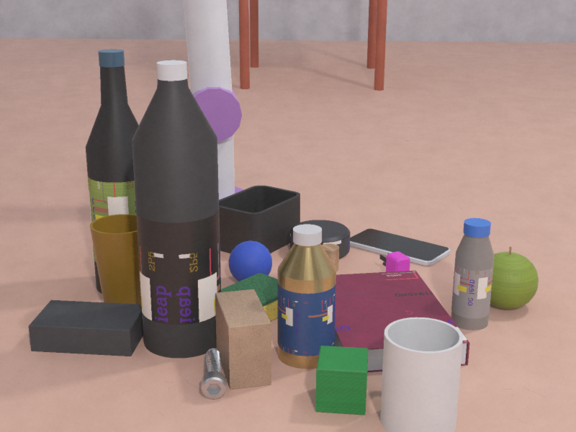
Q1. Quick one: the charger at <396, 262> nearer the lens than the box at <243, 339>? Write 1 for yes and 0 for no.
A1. 0

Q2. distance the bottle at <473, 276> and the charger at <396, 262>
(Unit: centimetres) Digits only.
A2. 15.2

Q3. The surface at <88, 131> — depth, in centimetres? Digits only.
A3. 190.1

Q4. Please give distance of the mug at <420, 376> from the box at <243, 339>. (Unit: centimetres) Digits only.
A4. 18.6

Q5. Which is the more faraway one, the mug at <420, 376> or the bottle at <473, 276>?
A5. bottle

